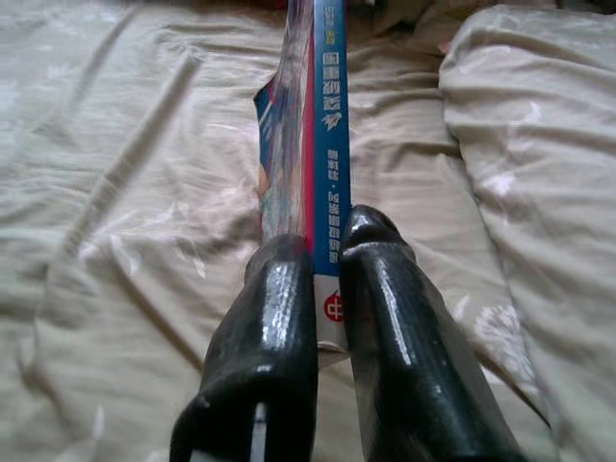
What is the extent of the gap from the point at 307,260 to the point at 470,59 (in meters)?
0.52

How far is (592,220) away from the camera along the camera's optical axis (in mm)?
262

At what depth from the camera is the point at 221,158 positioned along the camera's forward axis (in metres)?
0.45

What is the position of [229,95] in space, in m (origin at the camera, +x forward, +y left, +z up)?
(0.558, 0.107, 0.190)

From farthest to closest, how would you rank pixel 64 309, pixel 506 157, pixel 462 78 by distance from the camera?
pixel 462 78 → pixel 506 157 → pixel 64 309

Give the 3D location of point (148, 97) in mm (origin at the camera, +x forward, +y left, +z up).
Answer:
(548, 220, 184)

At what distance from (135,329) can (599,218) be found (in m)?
0.34

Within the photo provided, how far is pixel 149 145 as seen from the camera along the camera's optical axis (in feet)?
1.53

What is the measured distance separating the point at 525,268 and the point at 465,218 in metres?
0.10

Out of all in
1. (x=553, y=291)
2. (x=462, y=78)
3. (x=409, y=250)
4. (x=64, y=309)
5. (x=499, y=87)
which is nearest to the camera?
(x=409, y=250)

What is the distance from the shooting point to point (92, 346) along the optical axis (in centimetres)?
28.4

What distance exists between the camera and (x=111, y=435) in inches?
9.53

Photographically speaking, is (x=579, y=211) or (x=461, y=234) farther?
(x=461, y=234)

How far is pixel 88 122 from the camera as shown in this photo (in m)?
0.50

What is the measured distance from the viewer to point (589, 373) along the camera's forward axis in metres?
0.22

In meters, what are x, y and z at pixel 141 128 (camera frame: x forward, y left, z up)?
(0.492, 0.207, 0.126)

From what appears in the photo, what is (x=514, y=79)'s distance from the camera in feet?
1.34

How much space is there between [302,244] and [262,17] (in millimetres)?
806

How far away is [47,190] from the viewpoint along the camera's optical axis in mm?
406

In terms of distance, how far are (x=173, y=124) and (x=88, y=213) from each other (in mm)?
175

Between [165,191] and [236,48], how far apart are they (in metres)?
0.38

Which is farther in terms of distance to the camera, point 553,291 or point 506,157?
point 506,157

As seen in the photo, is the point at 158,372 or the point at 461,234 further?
the point at 461,234
